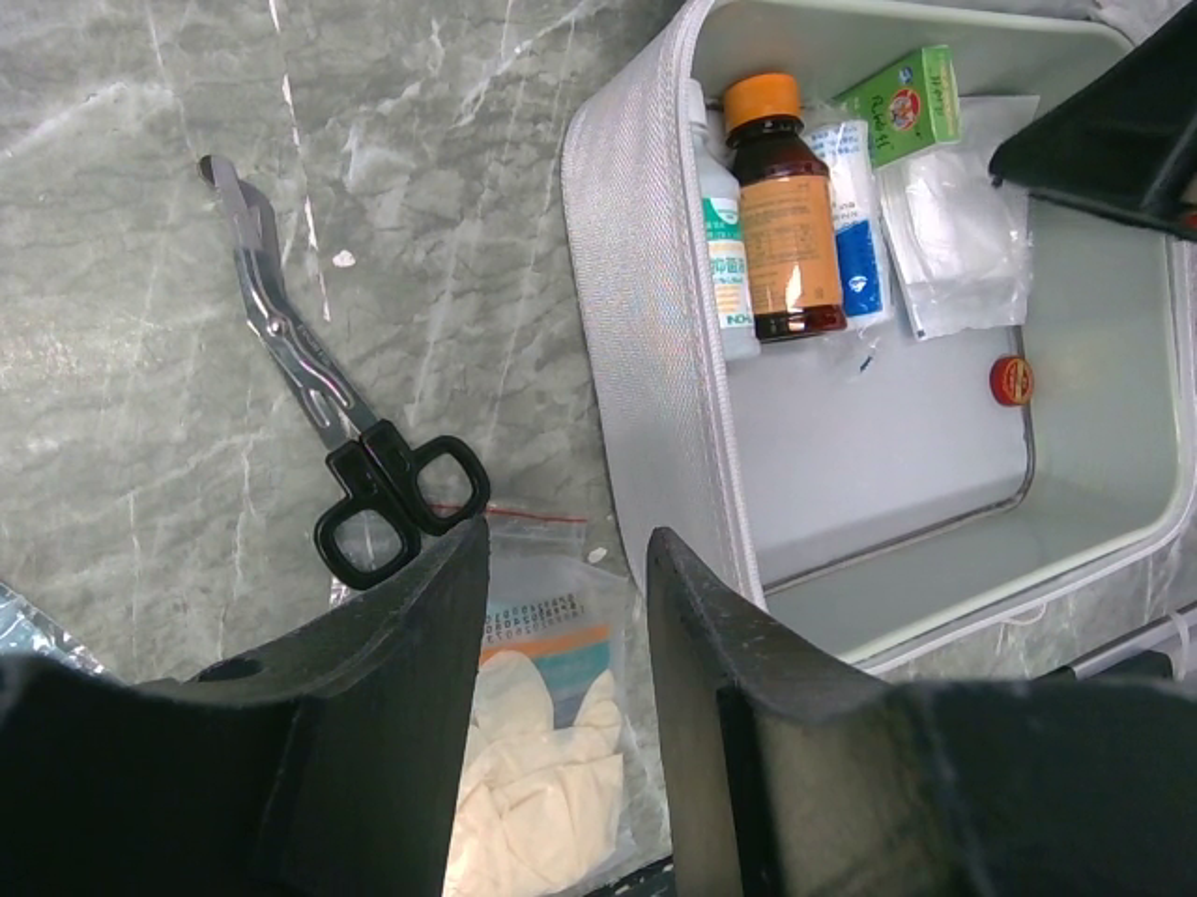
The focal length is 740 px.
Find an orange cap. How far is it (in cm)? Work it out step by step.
Pixel: (767, 94)
Opposite edges: (724, 106), (800, 92)
Apparent span = √((800 − 724)² + (106 − 92)²) = 77 px
Real span ≈ 2.8 cm
Depth = focal length × real span / apparent span = 740 × 2.8 / 77 = 26.9 cm
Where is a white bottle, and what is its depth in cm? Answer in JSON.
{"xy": [721, 187], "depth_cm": 24.4}
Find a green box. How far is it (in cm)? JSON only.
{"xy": [908, 103], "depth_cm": 28.5}
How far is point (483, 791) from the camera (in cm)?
25.9
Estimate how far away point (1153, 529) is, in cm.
31.6
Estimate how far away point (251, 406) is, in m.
0.235
